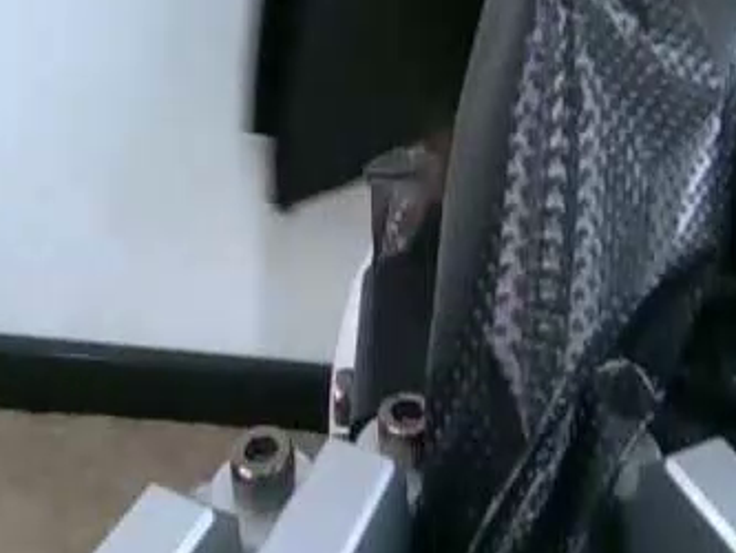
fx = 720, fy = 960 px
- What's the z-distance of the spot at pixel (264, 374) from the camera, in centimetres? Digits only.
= 53.5
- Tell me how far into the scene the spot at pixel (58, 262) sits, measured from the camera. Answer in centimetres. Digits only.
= 46.2
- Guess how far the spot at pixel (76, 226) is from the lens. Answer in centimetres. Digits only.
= 45.1
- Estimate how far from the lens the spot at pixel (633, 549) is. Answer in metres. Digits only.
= 0.087
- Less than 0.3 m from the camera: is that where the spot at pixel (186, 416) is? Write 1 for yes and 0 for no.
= 0
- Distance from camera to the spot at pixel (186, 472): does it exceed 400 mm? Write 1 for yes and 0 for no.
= 1
